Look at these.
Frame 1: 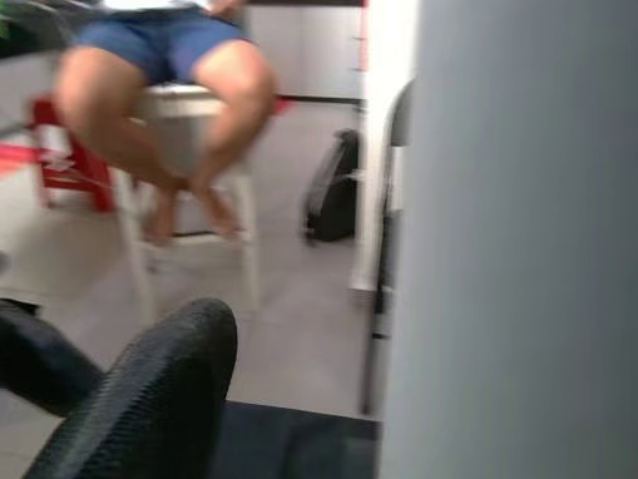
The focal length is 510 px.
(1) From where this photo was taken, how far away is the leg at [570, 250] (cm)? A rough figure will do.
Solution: About 4 centimetres.
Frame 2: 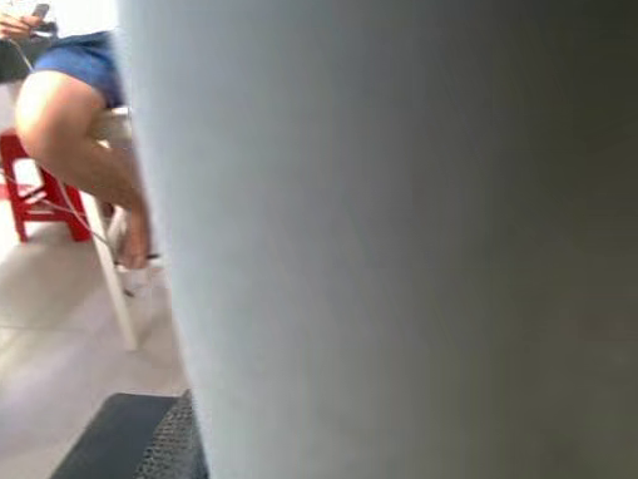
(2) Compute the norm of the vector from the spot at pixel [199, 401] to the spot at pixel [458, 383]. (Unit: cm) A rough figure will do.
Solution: They're about 3 centimetres apart.
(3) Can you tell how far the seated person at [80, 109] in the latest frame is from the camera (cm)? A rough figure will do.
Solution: Looks like 99 centimetres.
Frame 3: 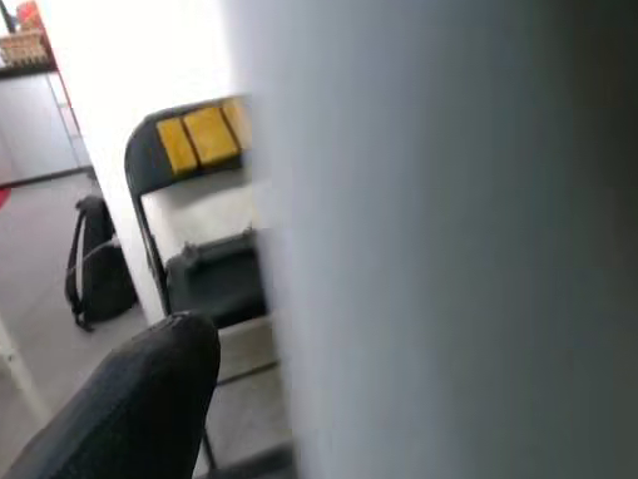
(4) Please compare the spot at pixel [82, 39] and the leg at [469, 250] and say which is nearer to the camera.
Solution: The leg at [469, 250] sits closer.
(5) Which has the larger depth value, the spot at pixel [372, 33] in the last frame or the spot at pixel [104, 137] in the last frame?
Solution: the spot at pixel [104, 137] in the last frame
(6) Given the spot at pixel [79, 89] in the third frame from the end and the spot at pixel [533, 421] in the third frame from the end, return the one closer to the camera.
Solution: It looks like the spot at pixel [533, 421] in the third frame from the end is nearer.
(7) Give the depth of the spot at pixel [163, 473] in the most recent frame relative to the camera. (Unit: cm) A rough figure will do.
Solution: Around 7 centimetres.
